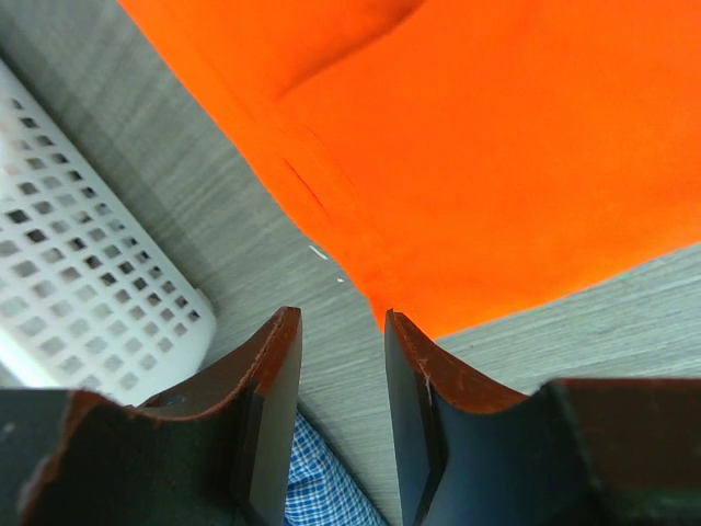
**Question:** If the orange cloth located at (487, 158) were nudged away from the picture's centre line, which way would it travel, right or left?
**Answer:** Right.

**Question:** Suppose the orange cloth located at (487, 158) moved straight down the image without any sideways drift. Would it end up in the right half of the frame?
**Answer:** Yes.

